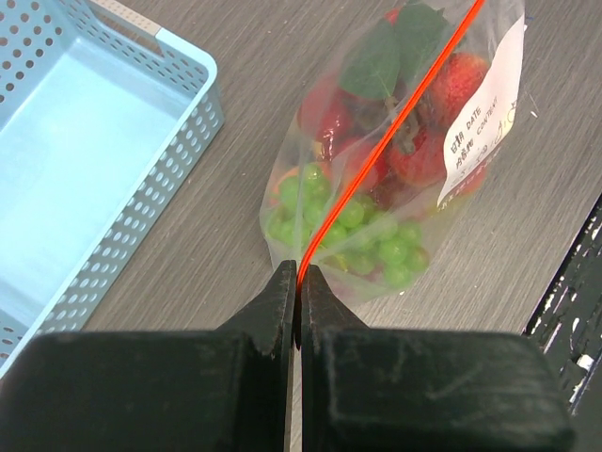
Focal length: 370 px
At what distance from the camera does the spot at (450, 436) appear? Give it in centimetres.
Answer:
About 2.9 centimetres.
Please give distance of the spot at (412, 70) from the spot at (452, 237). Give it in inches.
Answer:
About 8.1 inches.
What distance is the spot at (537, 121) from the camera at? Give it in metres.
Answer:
About 0.381 metres.
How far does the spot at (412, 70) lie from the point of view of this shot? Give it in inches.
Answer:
About 7.7 inches.
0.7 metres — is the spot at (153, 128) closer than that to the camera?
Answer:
Yes.
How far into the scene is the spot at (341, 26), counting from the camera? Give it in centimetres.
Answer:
About 40.1 centimetres.
